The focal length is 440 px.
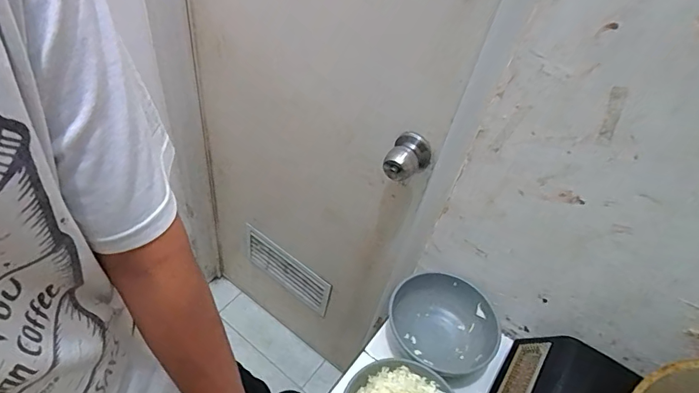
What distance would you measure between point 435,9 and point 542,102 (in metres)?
0.232

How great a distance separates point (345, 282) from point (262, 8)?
70.0cm

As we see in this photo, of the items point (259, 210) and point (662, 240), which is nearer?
point (662, 240)

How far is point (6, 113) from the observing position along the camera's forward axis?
204mm

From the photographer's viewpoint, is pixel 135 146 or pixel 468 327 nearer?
pixel 135 146

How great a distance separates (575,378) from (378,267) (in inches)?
20.85

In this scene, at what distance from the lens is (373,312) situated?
3.954ft

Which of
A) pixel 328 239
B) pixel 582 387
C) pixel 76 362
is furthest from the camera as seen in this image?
pixel 328 239

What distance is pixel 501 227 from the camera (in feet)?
2.054

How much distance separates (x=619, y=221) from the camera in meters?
0.520

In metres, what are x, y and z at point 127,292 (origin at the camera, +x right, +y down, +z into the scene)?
(-0.182, 0.078, 0.348)

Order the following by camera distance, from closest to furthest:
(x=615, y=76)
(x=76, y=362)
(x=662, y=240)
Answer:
1. (x=76, y=362)
2. (x=615, y=76)
3. (x=662, y=240)

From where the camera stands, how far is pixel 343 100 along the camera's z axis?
2.783 ft

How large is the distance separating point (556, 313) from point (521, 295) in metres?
0.051

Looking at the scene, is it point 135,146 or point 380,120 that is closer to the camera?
point 135,146

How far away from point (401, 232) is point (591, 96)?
49.6 cm

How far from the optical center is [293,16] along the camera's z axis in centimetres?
80.8

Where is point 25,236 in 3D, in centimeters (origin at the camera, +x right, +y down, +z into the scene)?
(-18.8, 2.3, 24.3)

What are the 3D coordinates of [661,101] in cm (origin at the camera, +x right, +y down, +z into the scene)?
(27.9, -8.5, 42.7)

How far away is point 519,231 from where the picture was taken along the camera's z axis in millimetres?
612

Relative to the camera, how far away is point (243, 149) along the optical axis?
1.120m

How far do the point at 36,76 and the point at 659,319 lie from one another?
0.663m

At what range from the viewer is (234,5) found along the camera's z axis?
86.3cm
